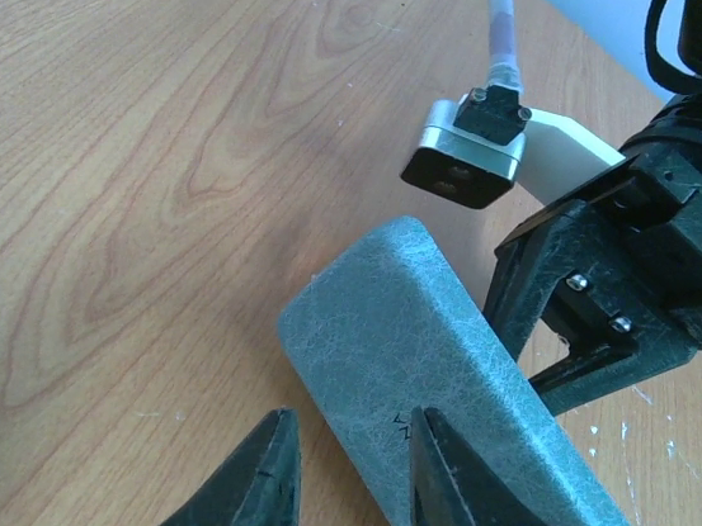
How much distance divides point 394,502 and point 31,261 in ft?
0.46

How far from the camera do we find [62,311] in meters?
0.16

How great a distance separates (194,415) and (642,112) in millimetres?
550

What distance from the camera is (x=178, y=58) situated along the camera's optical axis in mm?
237

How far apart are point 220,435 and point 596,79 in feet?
1.66

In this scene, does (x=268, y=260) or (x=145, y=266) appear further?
(x=268, y=260)

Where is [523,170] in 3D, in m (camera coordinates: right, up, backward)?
(0.071, 0.038, -0.204)

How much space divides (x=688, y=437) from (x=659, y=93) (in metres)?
0.45

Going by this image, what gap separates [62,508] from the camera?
13.6cm

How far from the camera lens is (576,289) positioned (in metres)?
0.18

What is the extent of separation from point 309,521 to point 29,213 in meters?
0.14

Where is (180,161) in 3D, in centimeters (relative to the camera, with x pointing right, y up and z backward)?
(-7.2, 4.3, -21.0)

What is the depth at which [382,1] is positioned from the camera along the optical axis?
0.36 meters

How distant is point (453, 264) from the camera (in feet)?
0.86

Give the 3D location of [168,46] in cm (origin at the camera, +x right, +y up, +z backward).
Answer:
(-8.9, 10.5, -23.7)

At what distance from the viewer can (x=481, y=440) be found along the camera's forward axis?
13.1 centimetres

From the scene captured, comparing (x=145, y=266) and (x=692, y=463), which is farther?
(x=692, y=463)

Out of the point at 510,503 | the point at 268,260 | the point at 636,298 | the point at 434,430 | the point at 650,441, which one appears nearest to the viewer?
the point at 510,503

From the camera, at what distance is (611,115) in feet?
1.55

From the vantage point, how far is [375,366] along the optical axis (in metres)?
0.14

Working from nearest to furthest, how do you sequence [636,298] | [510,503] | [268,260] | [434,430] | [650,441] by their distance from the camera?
[510,503], [434,430], [636,298], [268,260], [650,441]

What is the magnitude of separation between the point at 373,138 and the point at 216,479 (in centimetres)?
23.8

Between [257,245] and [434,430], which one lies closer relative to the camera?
[434,430]
